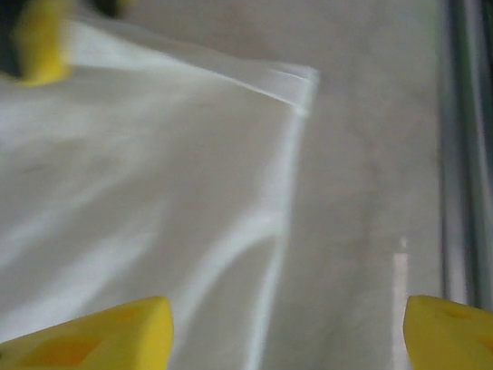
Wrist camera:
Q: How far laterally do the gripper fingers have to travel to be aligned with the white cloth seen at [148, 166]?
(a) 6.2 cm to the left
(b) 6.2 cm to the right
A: (a)
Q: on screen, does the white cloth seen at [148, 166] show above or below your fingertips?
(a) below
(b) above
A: (b)
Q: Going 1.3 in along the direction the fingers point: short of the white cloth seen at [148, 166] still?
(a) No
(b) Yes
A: (b)
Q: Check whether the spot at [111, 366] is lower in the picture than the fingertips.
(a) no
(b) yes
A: (b)
